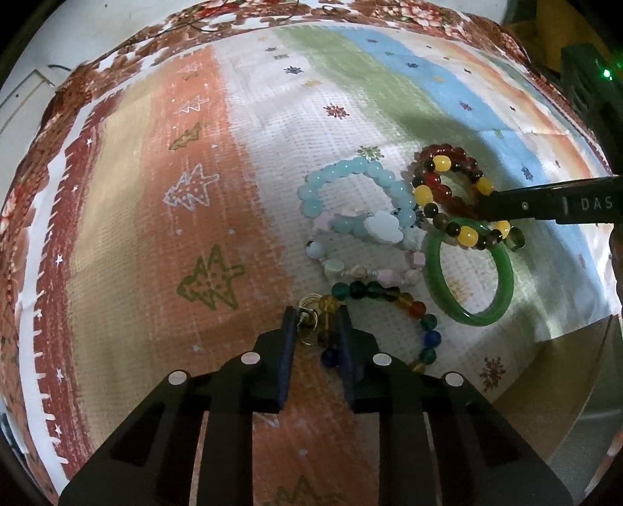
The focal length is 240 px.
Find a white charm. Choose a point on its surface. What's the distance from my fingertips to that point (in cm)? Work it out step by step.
Where the fingertips would meet: pixel (315, 319), depth ≈ 13.1 cm
White charm: pixel (381, 225), depth ≈ 12.6 cm
Forward = object depth - fingertip depth = 12.6 - 13.1 = -0.5 cm
Right of the fingertips ≈ 3.6 cm
Down from the fingertips ≈ -5.2 cm
Distance = √(forward² + right² + down²) = √((-0.5)² + 3.6² + (-5.2)²) = 6.3 cm
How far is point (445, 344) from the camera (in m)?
0.11
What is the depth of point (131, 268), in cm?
12.5
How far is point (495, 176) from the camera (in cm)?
16.8
